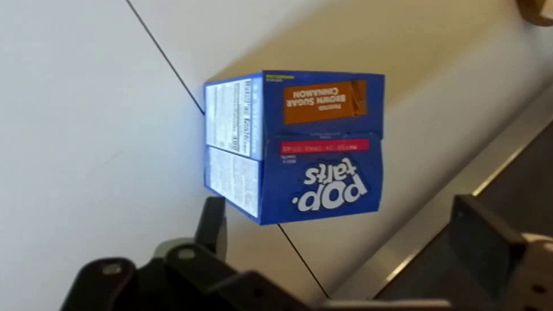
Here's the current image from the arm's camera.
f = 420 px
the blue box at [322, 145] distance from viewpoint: 0.265 metres.
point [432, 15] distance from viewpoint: 0.458 metres.
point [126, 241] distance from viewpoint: 0.358 metres.
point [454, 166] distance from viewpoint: 0.495 metres.
